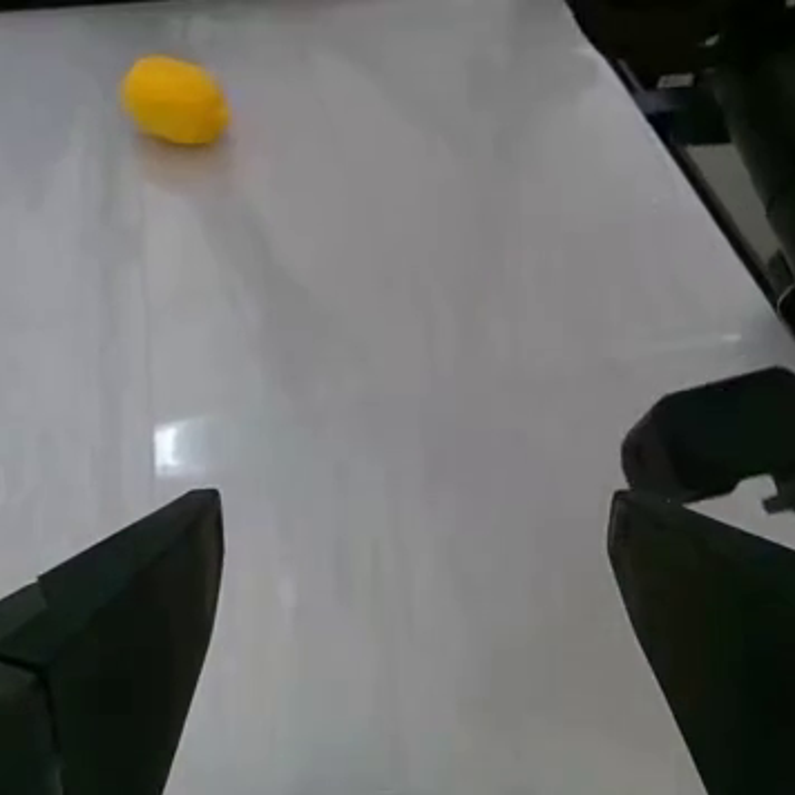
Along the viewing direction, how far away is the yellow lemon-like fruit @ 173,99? 45.2 cm.
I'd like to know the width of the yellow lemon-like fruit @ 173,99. 5.0 cm.
